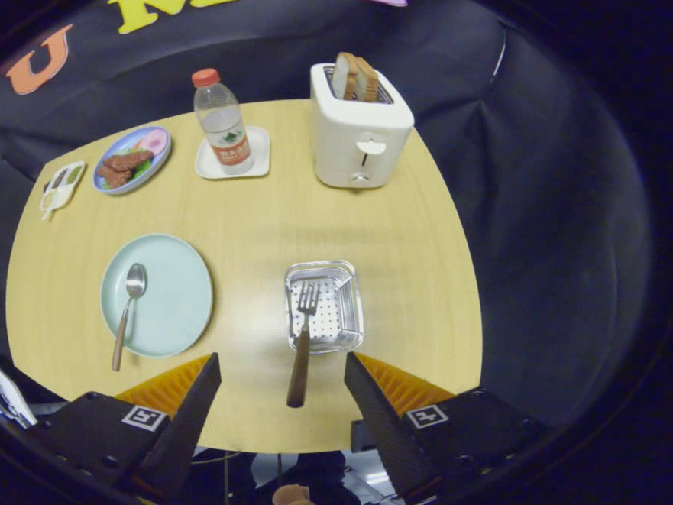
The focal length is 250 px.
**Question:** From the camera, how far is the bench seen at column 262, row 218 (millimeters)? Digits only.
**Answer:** 364

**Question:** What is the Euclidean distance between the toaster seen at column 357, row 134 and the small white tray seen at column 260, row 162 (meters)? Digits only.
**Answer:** 0.207

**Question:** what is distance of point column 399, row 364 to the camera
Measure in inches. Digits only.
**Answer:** 12.4

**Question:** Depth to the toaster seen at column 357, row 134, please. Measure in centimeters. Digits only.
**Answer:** 26.5

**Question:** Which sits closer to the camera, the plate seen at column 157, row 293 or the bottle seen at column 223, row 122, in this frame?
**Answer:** bottle

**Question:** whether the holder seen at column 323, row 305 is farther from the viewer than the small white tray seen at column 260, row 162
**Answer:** no

